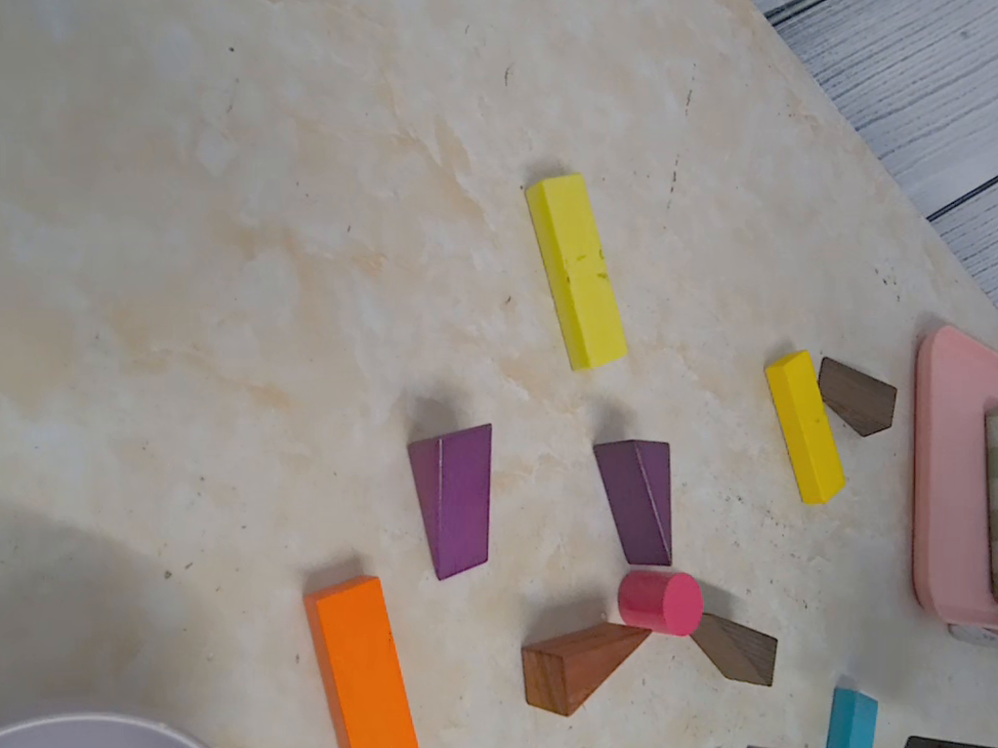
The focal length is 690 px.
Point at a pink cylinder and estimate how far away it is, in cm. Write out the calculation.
Pixel: (656, 596)
Edges: (618, 598), (702, 606)
Span in pixels = √((702 − 618)² + (606 − 598)²) = 84 px
Real span ≈ 4.1 cm
Distance = focal length × real span / span in pixels = 690 × 4.1 / 84 = 33.7 cm
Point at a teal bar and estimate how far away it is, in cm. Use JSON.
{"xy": [854, 711], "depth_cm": 44.7}
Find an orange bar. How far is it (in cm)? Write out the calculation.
Pixel: (348, 609)
Edges: (331, 711), (405, 693)
Span in pixels = √((405 − 331)² + (711 − 693)²) = 76 px
Real span ≈ 3.1 cm
Distance = focal length × real span / span in pixels = 690 × 3.1 / 76 = 28.1 cm
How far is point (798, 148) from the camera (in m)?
0.476
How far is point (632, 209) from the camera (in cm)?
38.9
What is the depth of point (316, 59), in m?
0.293
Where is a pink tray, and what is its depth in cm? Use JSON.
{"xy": [970, 378], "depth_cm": 58.2}
